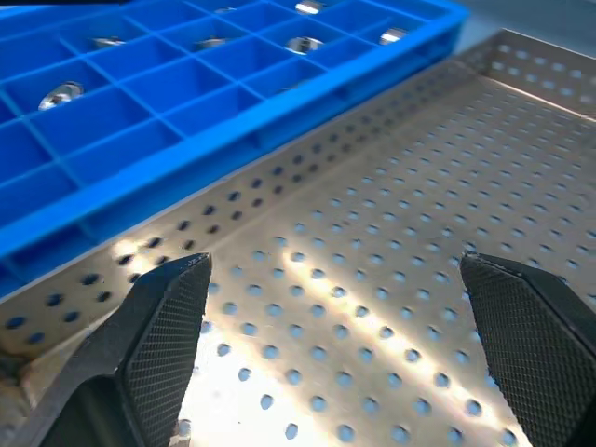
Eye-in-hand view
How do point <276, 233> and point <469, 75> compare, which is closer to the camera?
point <276, 233>
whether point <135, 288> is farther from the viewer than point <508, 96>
no
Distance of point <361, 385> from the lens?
0.173 m
